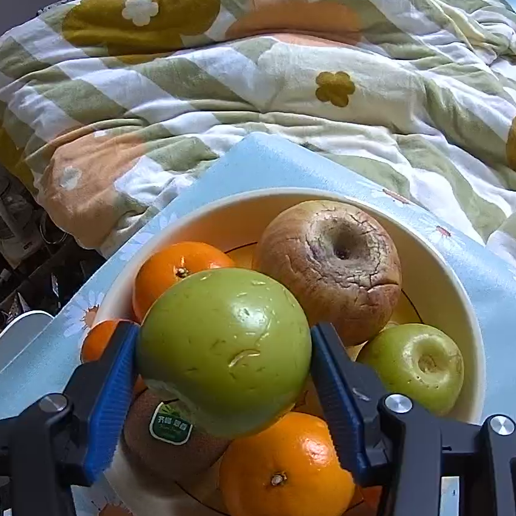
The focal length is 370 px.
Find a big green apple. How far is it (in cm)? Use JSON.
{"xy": [226, 354], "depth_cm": 9.3}
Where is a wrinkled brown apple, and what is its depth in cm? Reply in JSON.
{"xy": [333, 269], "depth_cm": 14.5}
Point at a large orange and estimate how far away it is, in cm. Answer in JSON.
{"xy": [285, 480], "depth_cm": 11.4}
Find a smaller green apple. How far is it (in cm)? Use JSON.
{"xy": [415, 366], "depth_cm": 13.0}
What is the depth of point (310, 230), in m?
0.156
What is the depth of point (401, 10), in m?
0.573
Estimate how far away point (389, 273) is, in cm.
14.8
